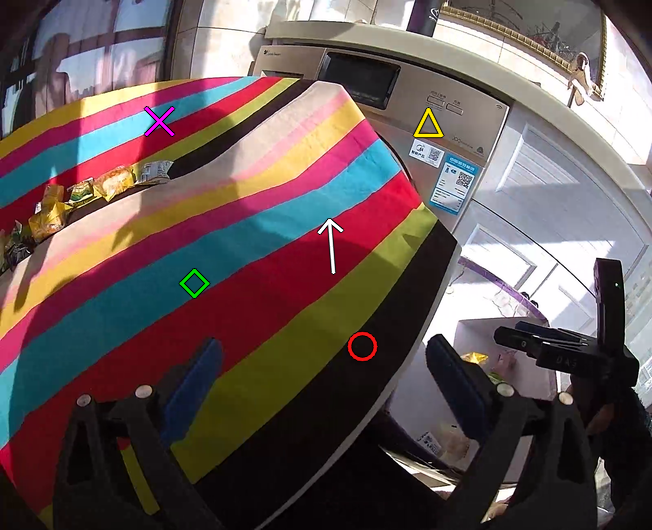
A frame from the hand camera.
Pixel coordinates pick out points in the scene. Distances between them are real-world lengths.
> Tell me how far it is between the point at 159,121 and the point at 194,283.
I get 40.6 cm.
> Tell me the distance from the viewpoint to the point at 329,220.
Looks like 31.0 cm.
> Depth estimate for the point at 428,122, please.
37.0 cm, roughly.
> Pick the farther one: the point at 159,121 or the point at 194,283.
The point at 159,121 sits farther back.
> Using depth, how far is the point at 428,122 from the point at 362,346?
Somewhere around 40.2 cm.
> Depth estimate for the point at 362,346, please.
Looks like 18.7 cm.
